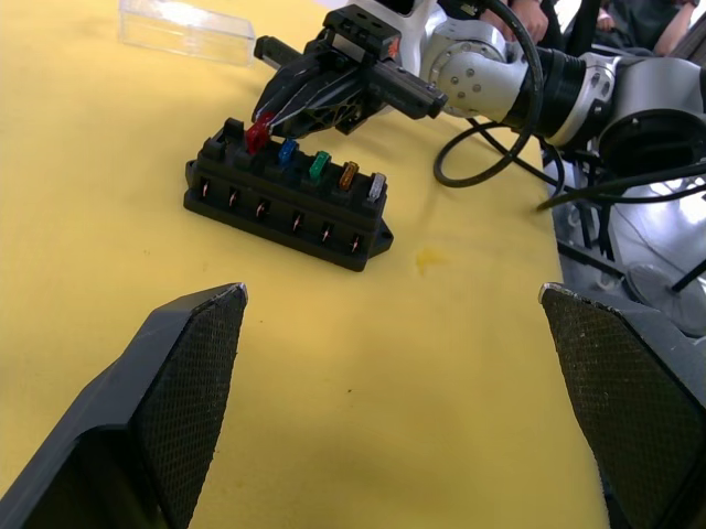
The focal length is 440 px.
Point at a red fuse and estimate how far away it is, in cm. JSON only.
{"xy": [258, 132], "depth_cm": 21.3}
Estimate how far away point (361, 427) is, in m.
0.164
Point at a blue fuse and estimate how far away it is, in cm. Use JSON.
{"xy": [290, 146], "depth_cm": 21.6}
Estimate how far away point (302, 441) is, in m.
0.154
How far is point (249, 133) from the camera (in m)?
0.213
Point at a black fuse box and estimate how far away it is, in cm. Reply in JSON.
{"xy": [268, 197], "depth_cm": 20.8}
